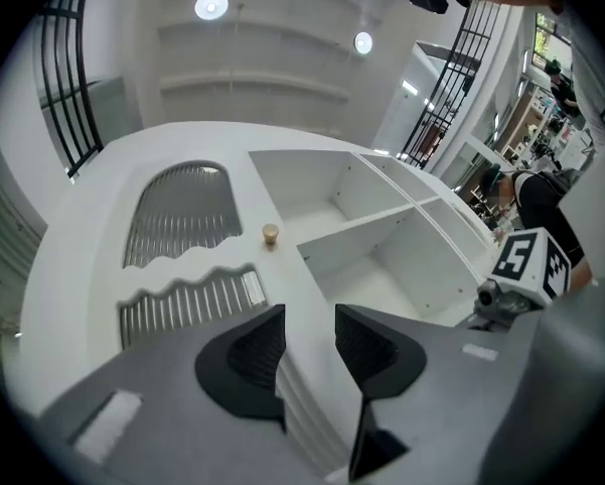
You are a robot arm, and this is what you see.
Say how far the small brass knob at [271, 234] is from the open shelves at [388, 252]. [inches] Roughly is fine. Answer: 18 in.
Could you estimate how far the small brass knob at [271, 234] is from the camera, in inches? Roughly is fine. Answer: 7 in.
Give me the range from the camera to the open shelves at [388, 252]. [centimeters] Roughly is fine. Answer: 49 cm.
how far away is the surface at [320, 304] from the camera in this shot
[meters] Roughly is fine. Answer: 0.16 m.
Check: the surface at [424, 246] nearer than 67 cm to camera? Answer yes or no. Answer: Yes.
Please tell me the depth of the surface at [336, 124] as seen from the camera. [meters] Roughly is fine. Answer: 3.99 m.
